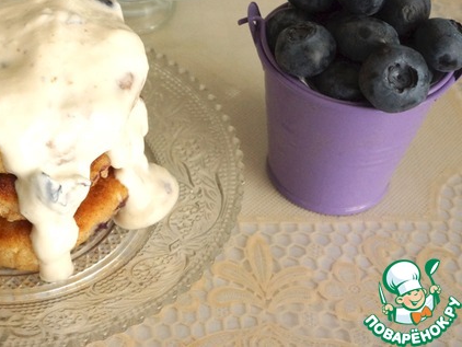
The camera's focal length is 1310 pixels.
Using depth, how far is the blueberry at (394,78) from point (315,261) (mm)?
59 mm
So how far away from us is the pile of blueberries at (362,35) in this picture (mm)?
336 mm
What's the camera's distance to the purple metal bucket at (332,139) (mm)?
354 mm
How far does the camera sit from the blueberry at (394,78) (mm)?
328 mm
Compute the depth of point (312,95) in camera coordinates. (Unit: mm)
346 mm
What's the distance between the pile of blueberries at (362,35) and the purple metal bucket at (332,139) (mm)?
33 mm
